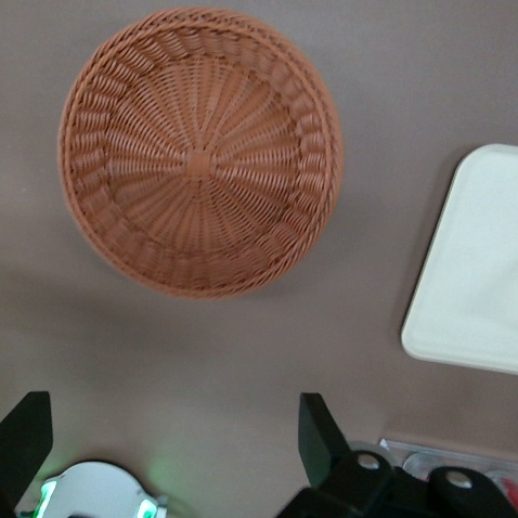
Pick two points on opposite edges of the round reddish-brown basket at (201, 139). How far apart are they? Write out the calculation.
Physical size ≈ 28.7 cm
Opposite edges: (59, 152), (341, 152)
Size in the image = 341 - 59 = 282 px
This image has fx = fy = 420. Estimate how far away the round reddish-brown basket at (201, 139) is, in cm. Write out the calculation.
Distance = focal length × physical size / size in the image = 420 × 28.7 / 282 = 42.7 cm
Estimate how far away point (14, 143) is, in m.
0.49
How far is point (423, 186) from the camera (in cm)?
46.9
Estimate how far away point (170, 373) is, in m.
0.59
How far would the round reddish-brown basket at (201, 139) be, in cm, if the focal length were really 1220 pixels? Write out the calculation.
Distance = focal length × physical size / size in the image = 1220 × 28.7 / 282 = 124.2 cm
